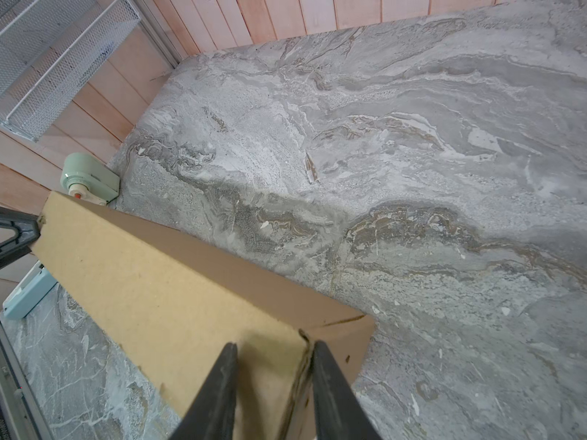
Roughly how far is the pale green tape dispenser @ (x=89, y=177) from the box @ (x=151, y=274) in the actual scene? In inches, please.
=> Close to 16.5 in.
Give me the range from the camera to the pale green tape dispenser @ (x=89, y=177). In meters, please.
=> The camera is 0.415 m from the pale green tape dispenser @ (x=89, y=177).
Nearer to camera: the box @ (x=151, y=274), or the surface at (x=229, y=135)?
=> the box @ (x=151, y=274)
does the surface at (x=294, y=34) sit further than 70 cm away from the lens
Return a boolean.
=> False
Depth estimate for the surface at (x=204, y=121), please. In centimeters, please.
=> That's 47.7 cm.
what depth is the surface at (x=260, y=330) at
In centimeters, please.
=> 9.7 cm.
